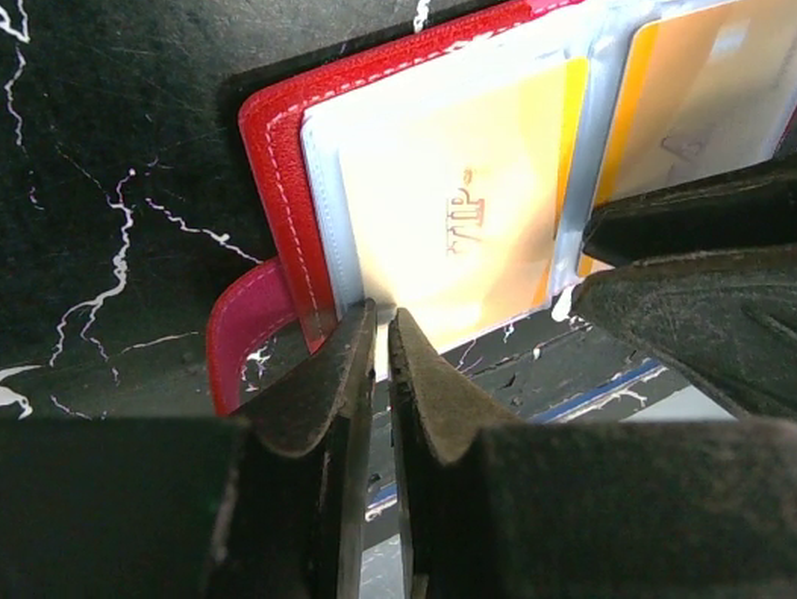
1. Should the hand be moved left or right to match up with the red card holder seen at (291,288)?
left
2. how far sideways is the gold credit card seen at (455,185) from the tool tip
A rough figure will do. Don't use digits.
right by sixteen millimetres
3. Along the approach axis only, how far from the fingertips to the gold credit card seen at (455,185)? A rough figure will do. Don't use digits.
eight millimetres
